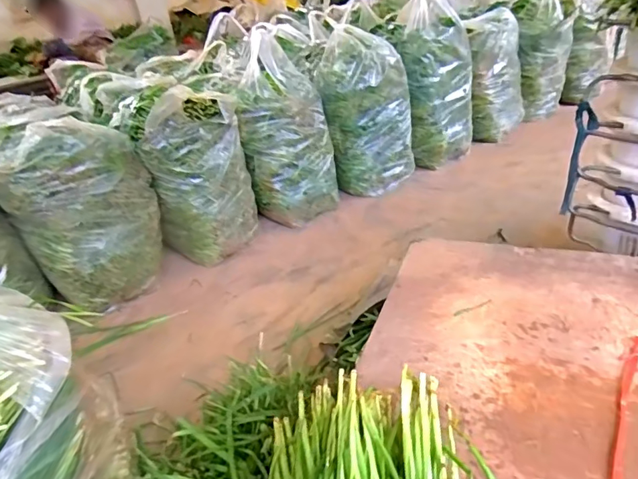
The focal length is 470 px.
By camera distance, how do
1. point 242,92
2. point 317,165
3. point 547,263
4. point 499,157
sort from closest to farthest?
point 547,263 → point 242,92 → point 317,165 → point 499,157

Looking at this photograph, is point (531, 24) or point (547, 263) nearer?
point (547, 263)

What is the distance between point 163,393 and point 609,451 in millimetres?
876

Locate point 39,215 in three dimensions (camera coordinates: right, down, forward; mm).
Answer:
(-690, -59, 1164)

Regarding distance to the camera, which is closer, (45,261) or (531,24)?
(45,261)

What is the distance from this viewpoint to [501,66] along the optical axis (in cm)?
188.5

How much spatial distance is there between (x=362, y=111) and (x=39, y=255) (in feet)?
3.519

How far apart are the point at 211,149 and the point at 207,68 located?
2.004ft

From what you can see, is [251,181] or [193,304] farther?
[251,181]

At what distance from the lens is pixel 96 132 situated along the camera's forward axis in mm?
1220

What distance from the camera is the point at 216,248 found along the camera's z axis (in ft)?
4.642

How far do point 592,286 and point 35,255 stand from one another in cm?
124.0

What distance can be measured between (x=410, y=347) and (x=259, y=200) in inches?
43.24

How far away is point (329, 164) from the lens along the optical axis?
1.618m

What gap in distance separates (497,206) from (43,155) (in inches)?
52.93

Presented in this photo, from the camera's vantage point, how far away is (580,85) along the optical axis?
227.3cm

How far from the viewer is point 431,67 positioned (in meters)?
1.695

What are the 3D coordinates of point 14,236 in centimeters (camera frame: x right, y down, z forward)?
(-78.2, -0.8, 121.2)

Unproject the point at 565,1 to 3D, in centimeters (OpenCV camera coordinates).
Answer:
(98.7, -95.3, 188.7)

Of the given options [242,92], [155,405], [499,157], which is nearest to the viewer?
[155,405]

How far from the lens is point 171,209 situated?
1.345 metres

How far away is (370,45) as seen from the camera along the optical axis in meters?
1.593

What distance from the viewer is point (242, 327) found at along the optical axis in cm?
121.0
